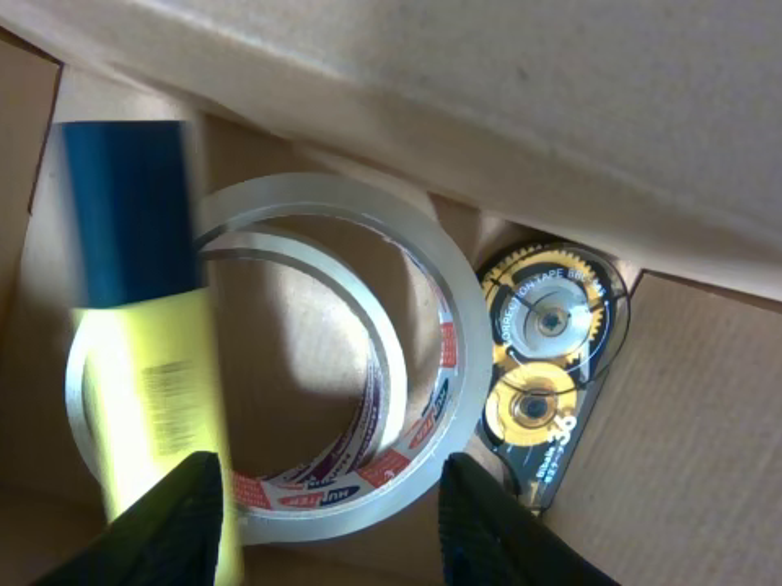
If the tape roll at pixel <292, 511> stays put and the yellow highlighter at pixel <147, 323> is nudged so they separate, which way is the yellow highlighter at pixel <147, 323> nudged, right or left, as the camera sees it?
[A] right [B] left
[B]
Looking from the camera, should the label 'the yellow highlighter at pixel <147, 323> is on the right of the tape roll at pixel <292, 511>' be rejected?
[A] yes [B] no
[A]
